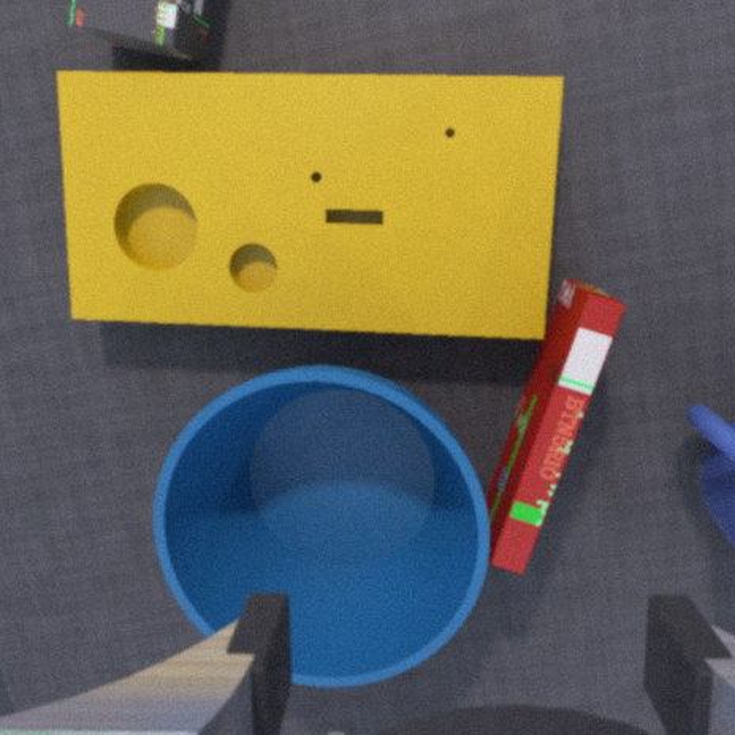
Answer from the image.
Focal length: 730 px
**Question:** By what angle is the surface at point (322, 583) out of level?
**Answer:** 65°

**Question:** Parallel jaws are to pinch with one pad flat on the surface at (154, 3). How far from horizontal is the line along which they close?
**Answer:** 90°

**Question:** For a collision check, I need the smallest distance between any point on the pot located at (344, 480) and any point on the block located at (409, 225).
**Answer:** 1.6 cm

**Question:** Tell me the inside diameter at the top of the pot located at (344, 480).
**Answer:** 13.5 cm

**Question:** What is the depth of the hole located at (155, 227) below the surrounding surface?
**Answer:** 1.1 cm

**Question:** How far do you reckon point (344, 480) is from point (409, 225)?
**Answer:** 13.6 cm

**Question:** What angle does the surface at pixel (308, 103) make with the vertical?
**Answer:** 90°

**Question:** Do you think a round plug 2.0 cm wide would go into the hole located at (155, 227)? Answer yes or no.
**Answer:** yes

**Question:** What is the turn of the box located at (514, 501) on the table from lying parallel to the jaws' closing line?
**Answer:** 72°

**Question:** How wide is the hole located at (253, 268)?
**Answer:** 2.2 cm

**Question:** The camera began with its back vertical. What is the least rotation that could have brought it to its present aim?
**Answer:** 76°

